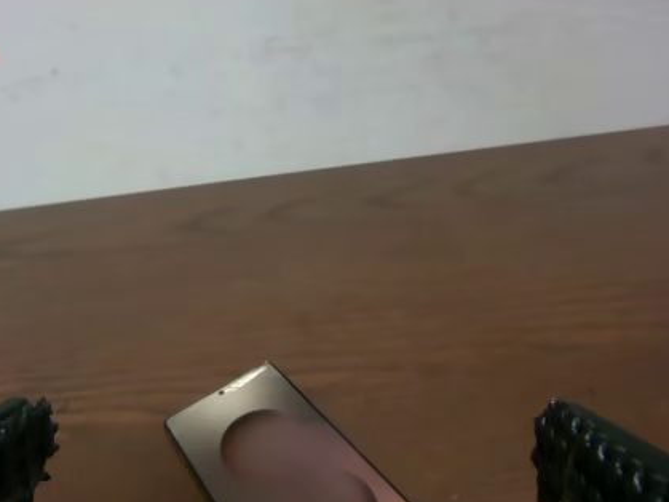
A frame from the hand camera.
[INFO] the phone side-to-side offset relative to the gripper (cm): 0.3 left
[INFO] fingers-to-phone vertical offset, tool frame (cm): 15.6 down
